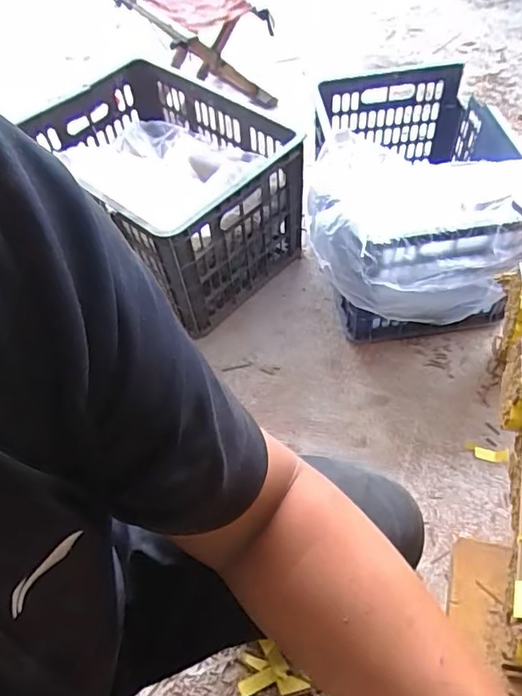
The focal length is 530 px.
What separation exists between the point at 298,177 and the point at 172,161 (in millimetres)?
303

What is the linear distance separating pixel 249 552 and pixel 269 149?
93.0 cm

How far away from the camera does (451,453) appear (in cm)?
90.3

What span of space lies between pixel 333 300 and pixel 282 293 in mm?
114

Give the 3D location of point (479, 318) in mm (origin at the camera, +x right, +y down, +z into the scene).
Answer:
(428, -56, 1030)

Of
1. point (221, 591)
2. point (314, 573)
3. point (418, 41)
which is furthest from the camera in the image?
point (418, 41)

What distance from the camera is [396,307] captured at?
859mm

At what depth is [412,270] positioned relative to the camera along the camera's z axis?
87.7cm

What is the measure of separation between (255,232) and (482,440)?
0.575m

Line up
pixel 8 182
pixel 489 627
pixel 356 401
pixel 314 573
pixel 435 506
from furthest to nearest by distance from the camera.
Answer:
pixel 356 401 > pixel 435 506 > pixel 489 627 > pixel 314 573 > pixel 8 182

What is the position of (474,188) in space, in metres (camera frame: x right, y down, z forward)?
(0.368, -0.274, 0.921)

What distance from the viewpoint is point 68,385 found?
201mm

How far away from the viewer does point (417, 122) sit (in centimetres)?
118.8

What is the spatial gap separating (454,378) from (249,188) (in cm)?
51.3

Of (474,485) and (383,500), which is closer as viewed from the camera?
(383,500)

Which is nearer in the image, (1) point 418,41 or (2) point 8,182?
(2) point 8,182

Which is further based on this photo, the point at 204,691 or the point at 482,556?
the point at 204,691

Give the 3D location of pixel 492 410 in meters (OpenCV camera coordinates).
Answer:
(0.414, 0.111, 0.929)

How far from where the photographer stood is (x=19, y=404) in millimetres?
194

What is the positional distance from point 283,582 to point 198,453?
10.5cm

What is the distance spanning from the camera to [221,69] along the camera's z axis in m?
1.569

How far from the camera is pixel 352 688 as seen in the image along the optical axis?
10.89 inches

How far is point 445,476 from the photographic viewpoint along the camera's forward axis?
877 millimetres
